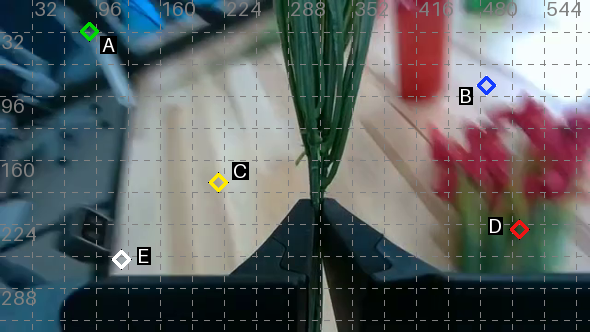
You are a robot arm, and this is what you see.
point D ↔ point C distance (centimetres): 29
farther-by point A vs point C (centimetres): 19
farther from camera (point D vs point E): point E
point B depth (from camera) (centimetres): 33
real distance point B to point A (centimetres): 66
